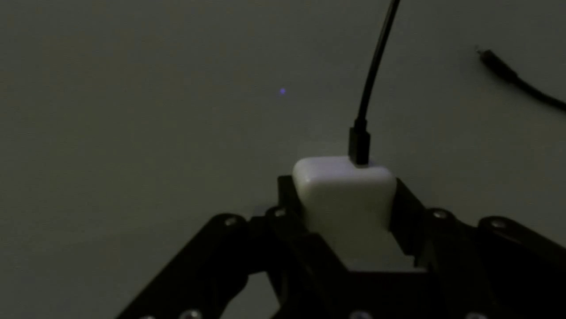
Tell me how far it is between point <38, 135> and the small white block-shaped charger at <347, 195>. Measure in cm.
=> 19.4
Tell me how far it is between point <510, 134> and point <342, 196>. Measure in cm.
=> 10.6
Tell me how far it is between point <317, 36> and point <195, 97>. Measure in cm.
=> 7.8
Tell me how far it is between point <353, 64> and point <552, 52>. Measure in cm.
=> 10.0
